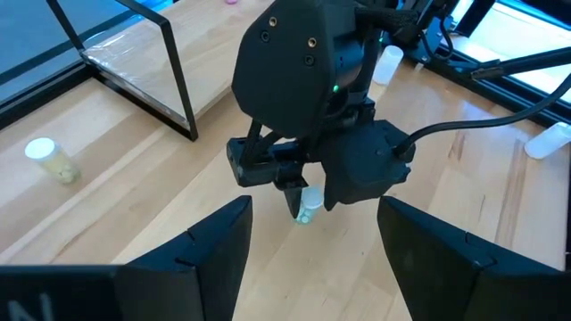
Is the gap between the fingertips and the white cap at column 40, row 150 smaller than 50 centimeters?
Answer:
Yes
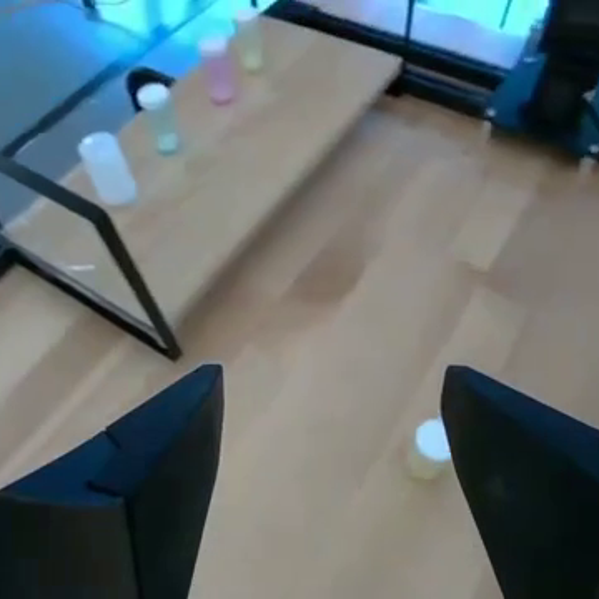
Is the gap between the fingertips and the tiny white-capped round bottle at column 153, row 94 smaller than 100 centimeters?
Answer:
Yes
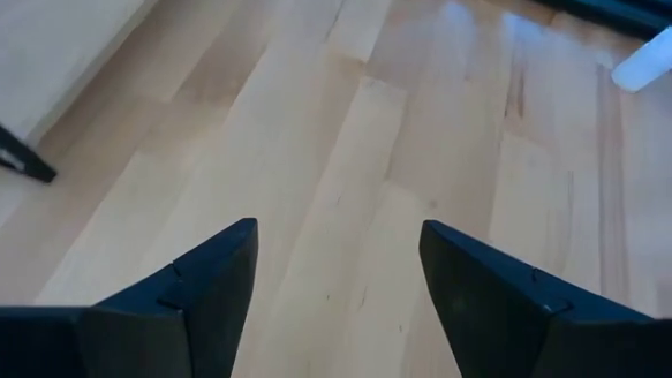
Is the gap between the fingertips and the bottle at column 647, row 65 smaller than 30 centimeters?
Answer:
No
